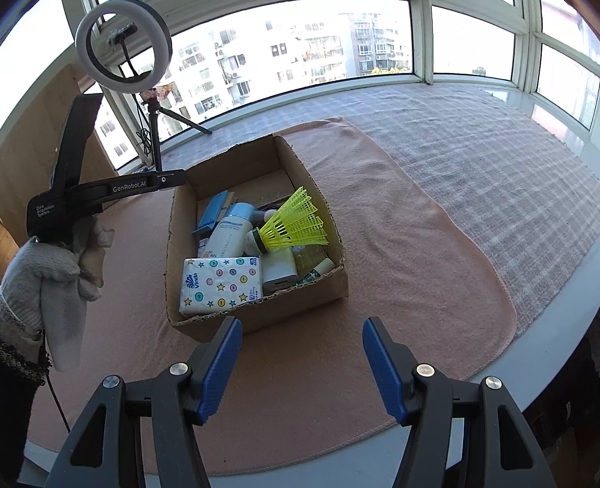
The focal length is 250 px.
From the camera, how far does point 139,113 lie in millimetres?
480

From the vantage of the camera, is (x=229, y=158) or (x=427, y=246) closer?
(x=427, y=246)

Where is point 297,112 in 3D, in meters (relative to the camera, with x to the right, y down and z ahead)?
(-0.007, -0.331, 0.556)

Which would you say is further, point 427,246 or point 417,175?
point 417,175

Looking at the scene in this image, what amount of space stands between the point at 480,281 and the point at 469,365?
0.310ft

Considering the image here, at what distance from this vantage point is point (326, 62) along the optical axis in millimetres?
577

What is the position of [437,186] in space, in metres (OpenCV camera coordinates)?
(0.202, -0.086, 0.316)

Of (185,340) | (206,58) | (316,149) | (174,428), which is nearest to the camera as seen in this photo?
(174,428)

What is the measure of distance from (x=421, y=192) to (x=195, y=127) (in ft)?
1.78

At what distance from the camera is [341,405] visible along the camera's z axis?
177 mm

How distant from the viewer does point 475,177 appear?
0.32 m

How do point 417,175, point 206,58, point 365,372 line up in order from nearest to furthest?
1. point 365,372
2. point 417,175
3. point 206,58

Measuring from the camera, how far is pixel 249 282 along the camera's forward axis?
0.21 m

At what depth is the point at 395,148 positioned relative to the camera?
1.278 ft

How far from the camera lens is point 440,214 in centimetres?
27.7

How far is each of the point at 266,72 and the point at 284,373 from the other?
0.70m

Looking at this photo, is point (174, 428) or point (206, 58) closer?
point (174, 428)

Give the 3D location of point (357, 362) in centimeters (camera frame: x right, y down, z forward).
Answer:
(5.2, 10.6, 19.8)

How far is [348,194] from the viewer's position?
0.33 m

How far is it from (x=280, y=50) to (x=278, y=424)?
0.78 m

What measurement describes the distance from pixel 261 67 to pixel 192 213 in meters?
0.49

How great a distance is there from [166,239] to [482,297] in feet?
1.43

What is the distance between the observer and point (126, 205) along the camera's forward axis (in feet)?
1.53
